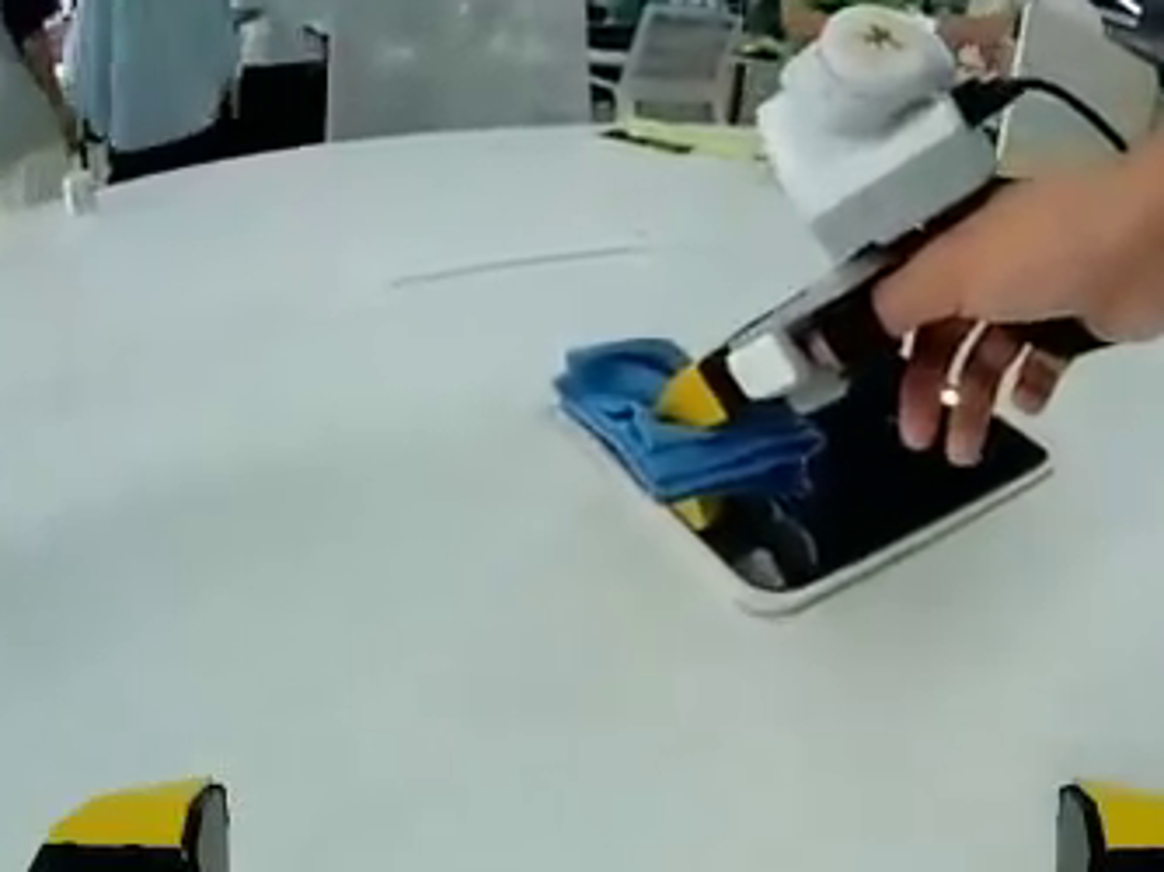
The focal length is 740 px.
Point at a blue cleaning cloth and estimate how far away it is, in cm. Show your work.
Position in the image: (615, 381)
Opposite edges: (565, 366), (793, 494)
Apparent size = sqrt((793 - 565)^2 + (494 - 366)^2) = 261 px
Real size: about 12.3 cm
Depth = focal length * real size / apparent size = 740 * 12.3 / 261 = 34.9 cm
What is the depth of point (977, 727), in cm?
22.7
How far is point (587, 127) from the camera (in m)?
1.111
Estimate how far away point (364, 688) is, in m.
0.225
